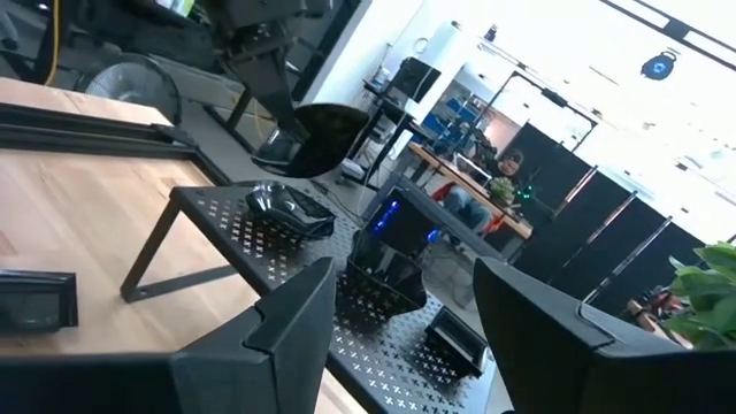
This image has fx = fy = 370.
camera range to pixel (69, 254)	0.37 m.
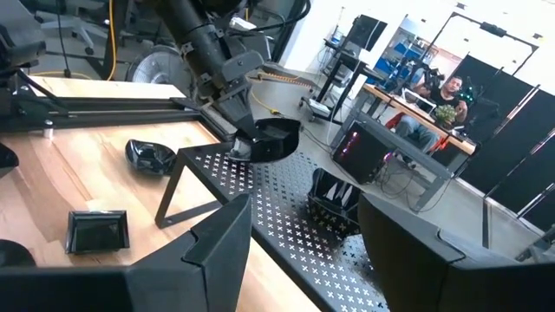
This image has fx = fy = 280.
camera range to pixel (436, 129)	2.73 m.
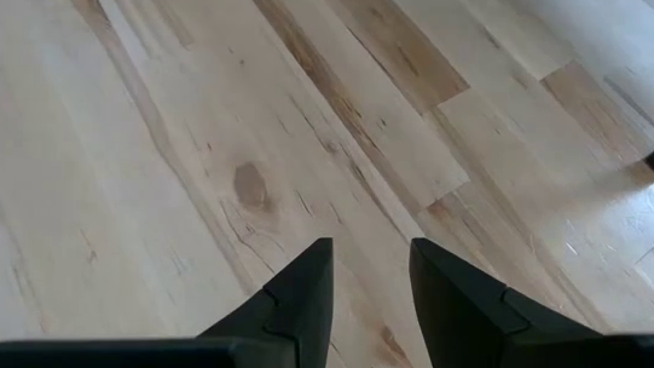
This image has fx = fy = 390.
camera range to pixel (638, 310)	0.20 m.
